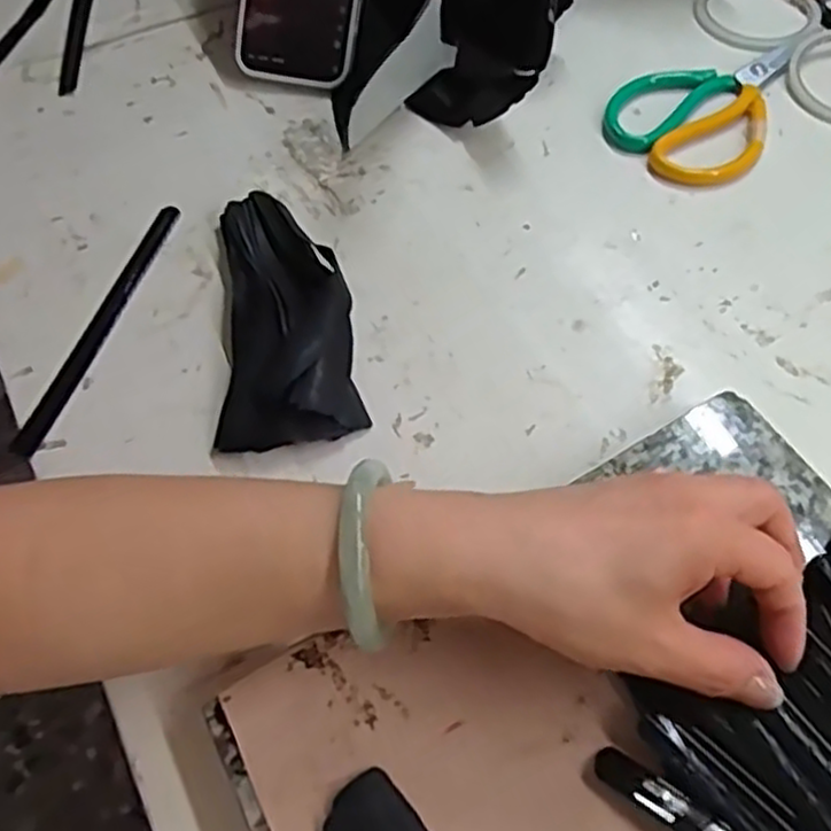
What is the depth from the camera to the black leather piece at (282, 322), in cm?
45.3
